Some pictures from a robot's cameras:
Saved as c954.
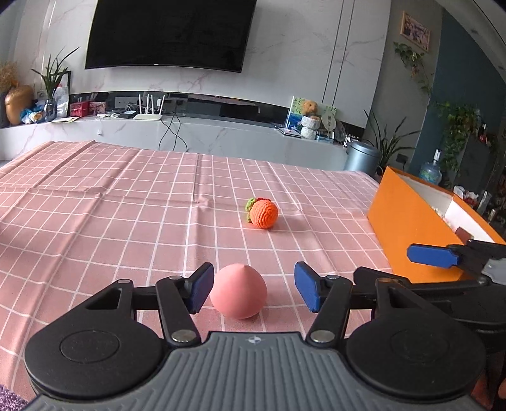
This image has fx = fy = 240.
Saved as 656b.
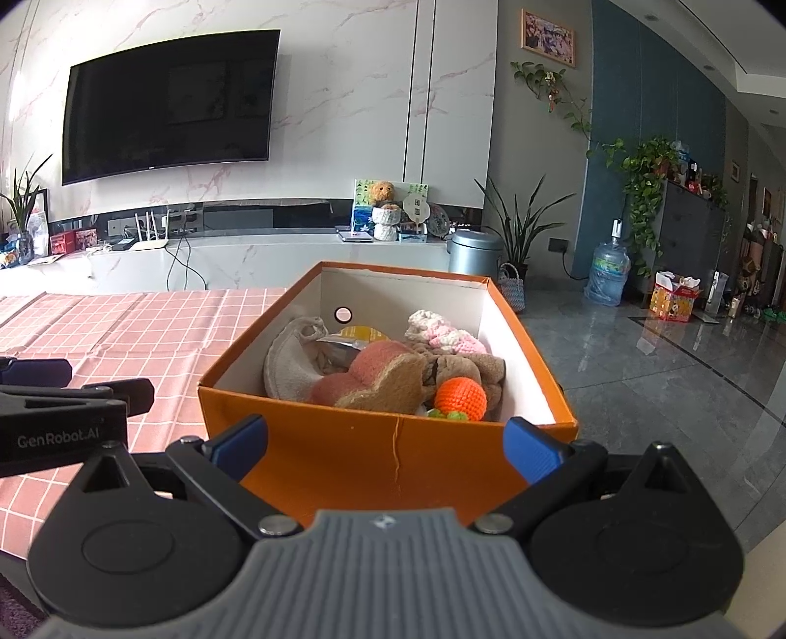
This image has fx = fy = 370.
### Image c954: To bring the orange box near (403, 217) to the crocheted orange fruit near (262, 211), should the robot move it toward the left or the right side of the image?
left

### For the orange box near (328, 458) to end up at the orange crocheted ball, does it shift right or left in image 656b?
right

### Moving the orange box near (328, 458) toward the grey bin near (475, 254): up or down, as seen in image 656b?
up

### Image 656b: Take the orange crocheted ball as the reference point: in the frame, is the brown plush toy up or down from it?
up

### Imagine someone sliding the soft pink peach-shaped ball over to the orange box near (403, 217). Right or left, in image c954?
right

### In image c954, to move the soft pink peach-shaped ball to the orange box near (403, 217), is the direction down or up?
up

